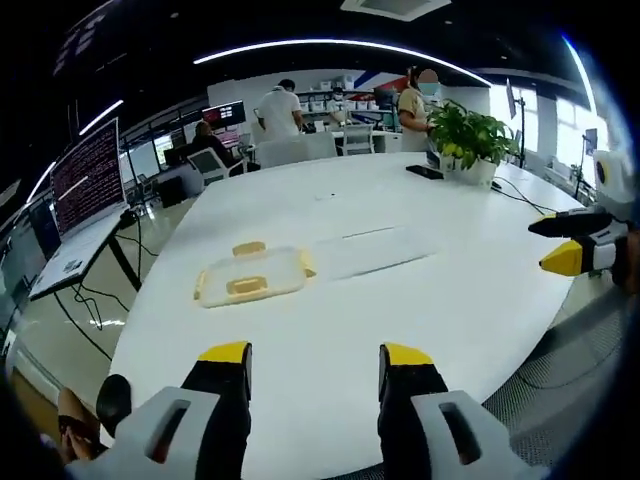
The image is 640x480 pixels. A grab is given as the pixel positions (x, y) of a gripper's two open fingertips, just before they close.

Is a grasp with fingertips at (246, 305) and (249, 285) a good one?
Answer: Yes

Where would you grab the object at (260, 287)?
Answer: [[226, 296], [274, 292]]

